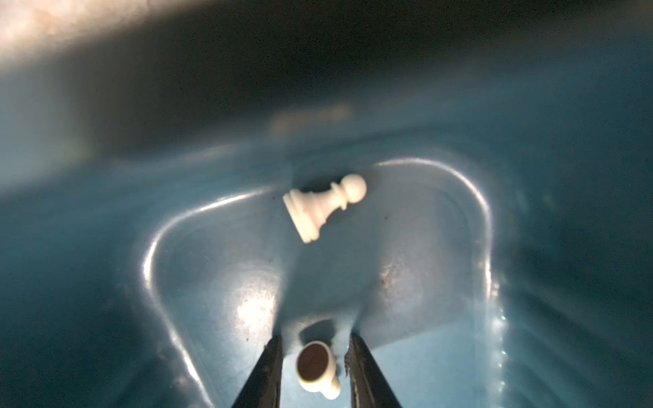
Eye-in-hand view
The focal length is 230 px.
* **the toppled white pawn at (317, 368) camera range (centimeters):** 9.5
* **point (113, 22) camera range (centimeters):** 6.7
* **point (493, 214) camera range (centimeters):** 8.1
* **point (283, 156) camera range (centimeters):** 7.8
* **point (296, 21) camera range (centimeters):** 6.5
